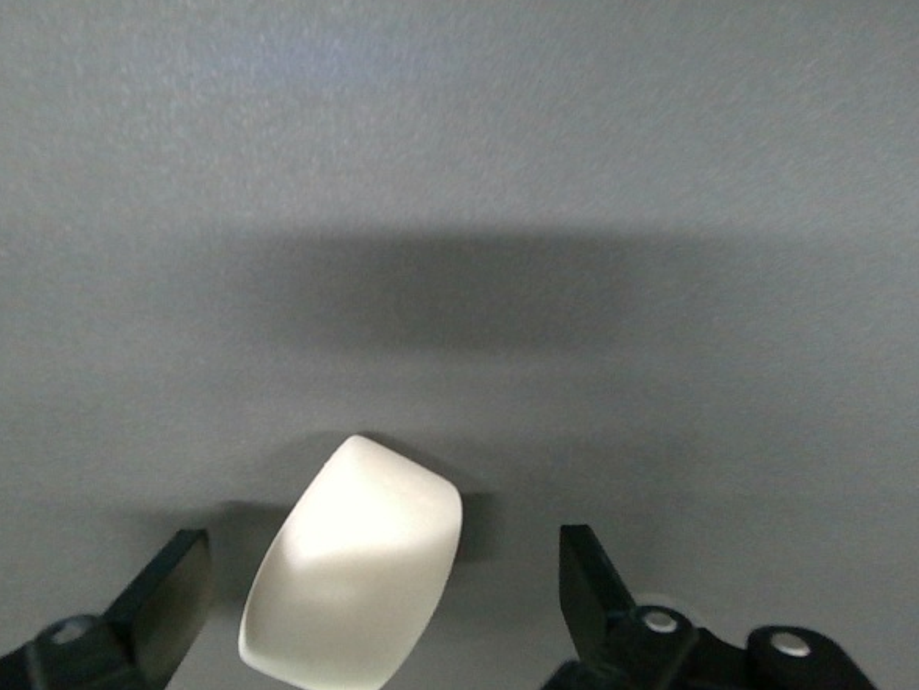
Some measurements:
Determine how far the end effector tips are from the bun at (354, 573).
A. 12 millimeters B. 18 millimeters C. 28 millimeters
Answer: C
